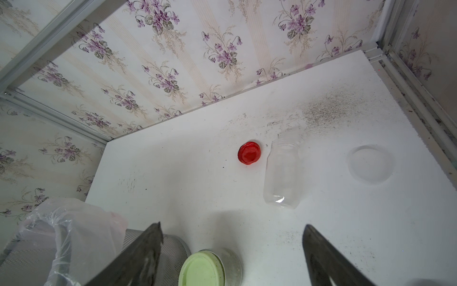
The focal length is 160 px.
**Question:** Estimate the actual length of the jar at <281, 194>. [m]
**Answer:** 0.159

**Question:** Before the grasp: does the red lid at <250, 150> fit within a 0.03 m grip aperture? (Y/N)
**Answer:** N

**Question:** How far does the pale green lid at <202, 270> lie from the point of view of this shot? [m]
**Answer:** 0.275

